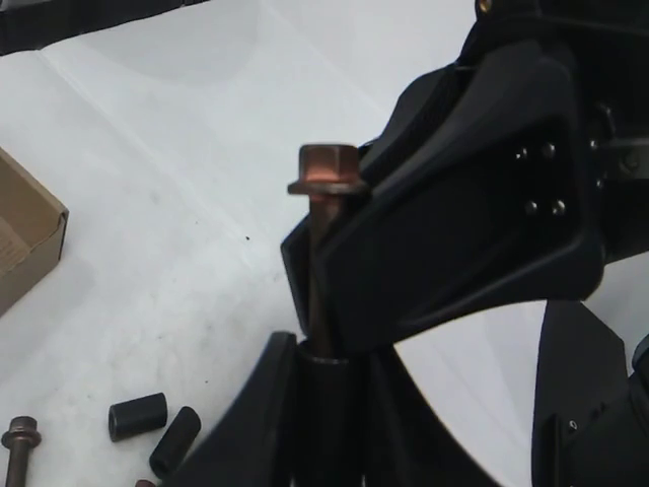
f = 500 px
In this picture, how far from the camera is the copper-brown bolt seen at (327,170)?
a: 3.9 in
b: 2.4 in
a
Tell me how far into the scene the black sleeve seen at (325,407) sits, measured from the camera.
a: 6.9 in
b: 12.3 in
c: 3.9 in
c
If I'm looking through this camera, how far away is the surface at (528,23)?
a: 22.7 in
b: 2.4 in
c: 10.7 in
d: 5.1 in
d
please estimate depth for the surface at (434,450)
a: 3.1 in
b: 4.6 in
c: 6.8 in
a
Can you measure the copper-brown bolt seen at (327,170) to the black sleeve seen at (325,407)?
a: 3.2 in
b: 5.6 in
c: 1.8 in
c
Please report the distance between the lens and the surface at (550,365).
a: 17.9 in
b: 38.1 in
a
